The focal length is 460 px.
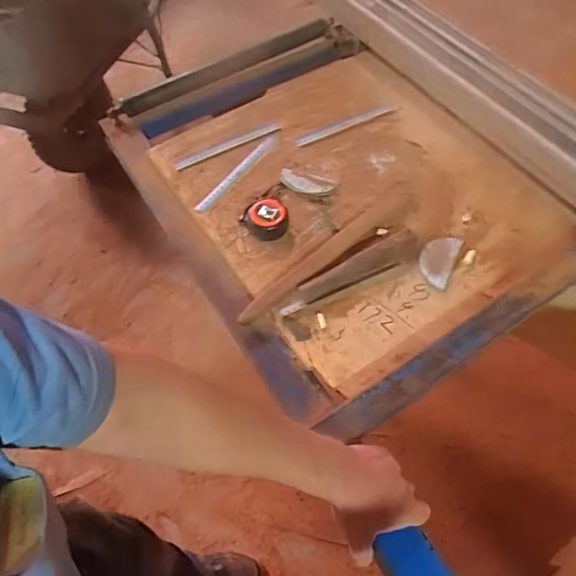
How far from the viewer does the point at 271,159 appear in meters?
0.772

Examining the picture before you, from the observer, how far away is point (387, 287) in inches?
25.68

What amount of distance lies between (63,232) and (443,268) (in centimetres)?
153.5

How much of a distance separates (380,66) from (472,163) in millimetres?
272

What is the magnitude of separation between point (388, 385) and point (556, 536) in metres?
0.969

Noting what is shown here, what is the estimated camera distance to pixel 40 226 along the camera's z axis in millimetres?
1776

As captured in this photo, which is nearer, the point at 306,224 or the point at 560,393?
the point at 306,224

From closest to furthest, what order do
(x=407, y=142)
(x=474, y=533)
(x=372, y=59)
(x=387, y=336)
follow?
(x=387, y=336), (x=407, y=142), (x=372, y=59), (x=474, y=533)

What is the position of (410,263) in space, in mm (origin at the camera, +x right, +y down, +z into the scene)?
(173, -35, 661)

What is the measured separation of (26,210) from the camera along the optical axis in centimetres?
179.4

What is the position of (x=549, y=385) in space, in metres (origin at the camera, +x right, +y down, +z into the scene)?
(0.750, 0.280, 1.353)

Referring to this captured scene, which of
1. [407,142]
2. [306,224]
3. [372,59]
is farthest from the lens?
[372,59]

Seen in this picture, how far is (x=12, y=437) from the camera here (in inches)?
10.98

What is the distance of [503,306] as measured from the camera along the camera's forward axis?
0.612 meters

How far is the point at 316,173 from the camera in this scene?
761mm

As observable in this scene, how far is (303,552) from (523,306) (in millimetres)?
908

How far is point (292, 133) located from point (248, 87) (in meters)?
0.192

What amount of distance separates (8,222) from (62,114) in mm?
778

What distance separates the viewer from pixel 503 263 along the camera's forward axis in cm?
66.4

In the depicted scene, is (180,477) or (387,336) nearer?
(387,336)

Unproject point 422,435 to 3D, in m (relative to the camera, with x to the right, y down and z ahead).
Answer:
(0.378, 0.415, 1.316)

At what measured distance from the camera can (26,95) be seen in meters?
1.332

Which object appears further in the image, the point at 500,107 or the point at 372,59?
the point at 372,59
